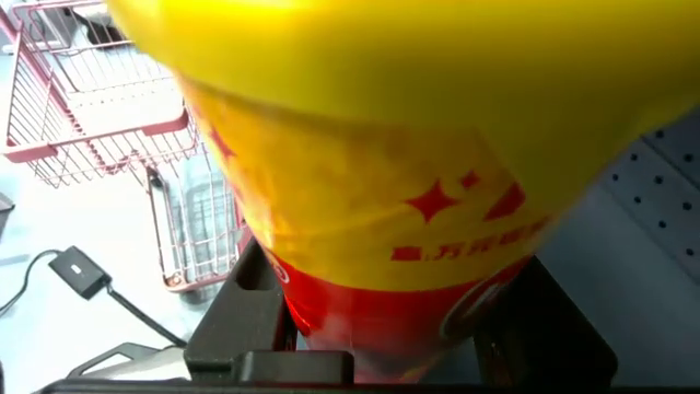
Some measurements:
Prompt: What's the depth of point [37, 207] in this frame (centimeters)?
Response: ~136.5 cm.

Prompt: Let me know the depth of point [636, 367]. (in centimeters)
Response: ~22.1 cm.

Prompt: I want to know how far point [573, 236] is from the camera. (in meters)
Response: ~0.278 m.

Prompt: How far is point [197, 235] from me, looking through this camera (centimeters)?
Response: ~126.2 cm.

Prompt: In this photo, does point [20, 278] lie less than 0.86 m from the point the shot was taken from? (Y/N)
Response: N.

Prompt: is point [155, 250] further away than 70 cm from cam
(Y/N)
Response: Y.

